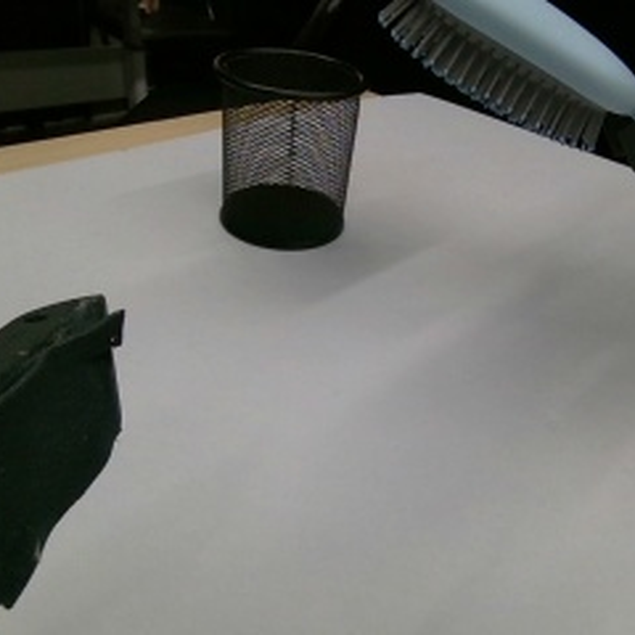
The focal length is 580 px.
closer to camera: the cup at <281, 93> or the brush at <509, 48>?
the brush
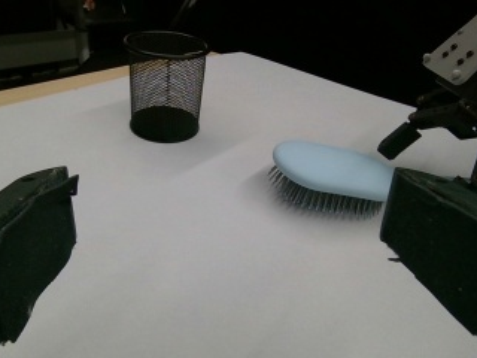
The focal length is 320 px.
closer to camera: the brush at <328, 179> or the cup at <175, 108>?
the brush
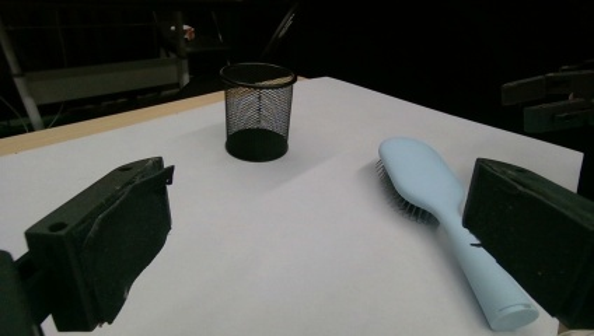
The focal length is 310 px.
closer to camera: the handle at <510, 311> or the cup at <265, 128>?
the handle
